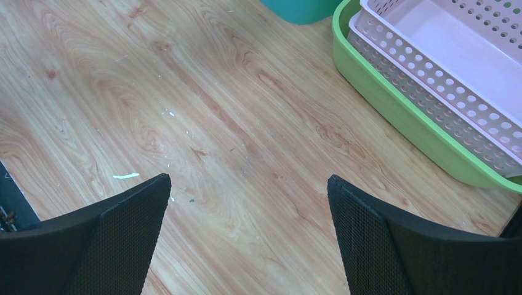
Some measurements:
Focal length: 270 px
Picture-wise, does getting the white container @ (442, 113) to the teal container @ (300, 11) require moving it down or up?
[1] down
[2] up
2
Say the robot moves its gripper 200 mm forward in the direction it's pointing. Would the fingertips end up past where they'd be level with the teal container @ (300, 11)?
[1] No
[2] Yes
1
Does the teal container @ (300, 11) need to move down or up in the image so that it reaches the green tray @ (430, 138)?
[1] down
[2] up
1
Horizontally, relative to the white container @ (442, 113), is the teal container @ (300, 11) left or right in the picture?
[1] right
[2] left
2
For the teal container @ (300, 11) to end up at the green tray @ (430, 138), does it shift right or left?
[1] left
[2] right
2
